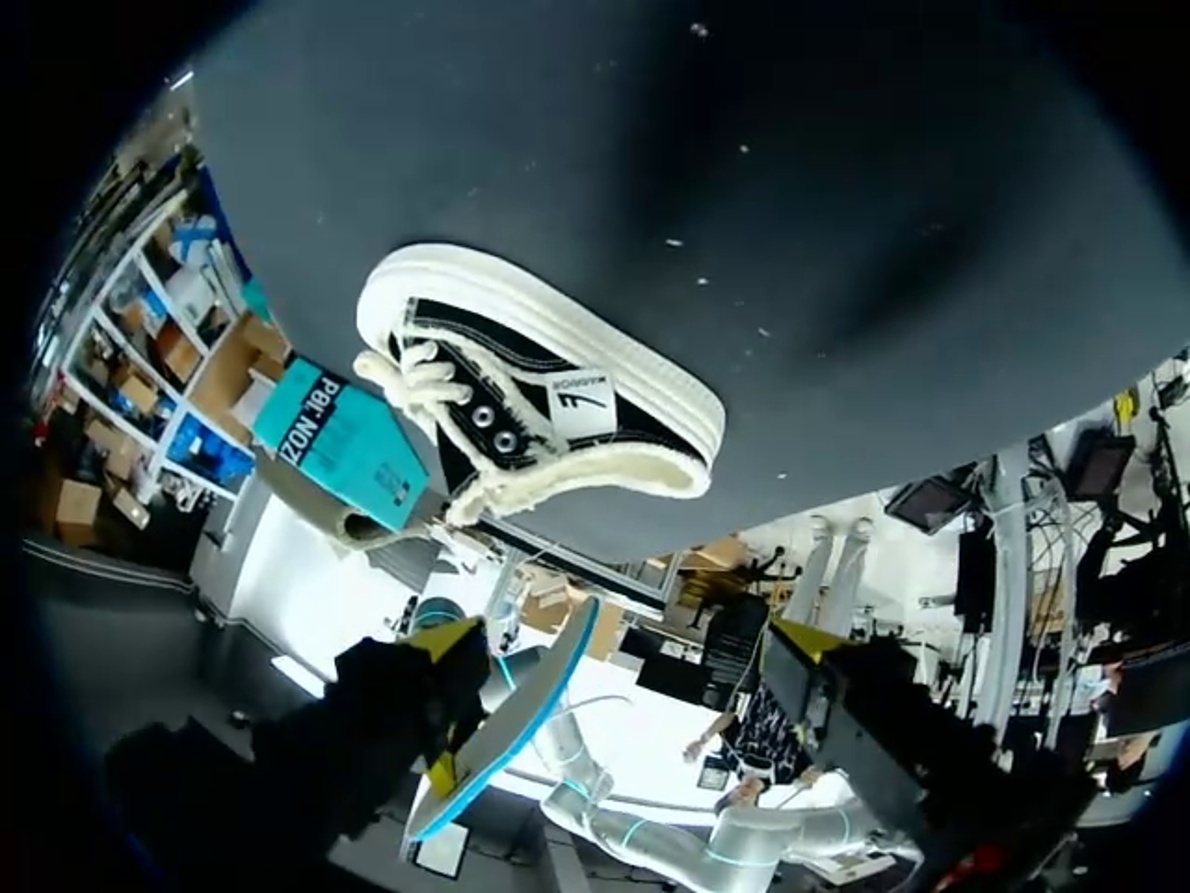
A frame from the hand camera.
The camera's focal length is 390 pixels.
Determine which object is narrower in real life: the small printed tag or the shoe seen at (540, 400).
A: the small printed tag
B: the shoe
A: the small printed tag
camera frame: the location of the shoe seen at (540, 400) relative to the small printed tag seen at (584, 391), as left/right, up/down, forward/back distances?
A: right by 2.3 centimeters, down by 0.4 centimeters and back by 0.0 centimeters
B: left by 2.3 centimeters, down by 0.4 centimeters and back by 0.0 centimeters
B: left by 2.3 centimeters, down by 0.4 centimeters and back by 0.0 centimeters
